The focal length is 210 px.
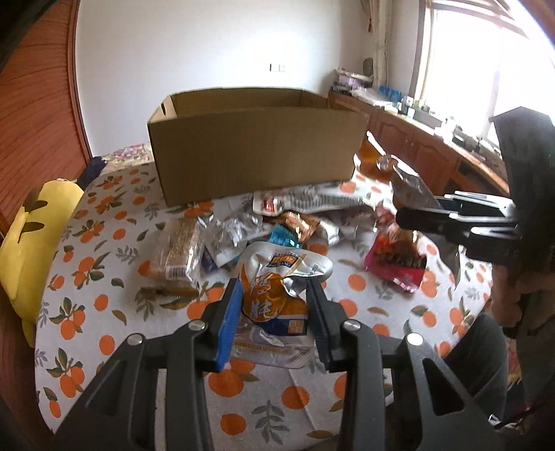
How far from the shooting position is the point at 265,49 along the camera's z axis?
1413 mm

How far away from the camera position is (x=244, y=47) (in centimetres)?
134.9

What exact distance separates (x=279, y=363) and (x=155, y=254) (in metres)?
0.153

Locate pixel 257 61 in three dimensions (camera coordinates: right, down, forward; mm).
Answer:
(-171, -1530, 1487)

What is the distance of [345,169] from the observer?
33.1cm

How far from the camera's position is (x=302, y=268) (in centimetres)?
12.4

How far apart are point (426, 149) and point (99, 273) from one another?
1.626m

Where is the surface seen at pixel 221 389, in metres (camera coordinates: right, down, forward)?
(-0.041, 0.120, 0.124)

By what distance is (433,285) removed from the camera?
20.3 cm

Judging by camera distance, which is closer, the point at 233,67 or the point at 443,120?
the point at 443,120

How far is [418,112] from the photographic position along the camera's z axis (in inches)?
51.73

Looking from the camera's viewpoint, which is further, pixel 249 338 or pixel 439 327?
pixel 439 327

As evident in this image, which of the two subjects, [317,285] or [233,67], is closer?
[317,285]

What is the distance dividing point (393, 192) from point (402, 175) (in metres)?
0.017

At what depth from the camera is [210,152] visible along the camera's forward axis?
0.761 ft

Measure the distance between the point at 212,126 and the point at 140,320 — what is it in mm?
211

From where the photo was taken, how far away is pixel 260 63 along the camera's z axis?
1.510 meters
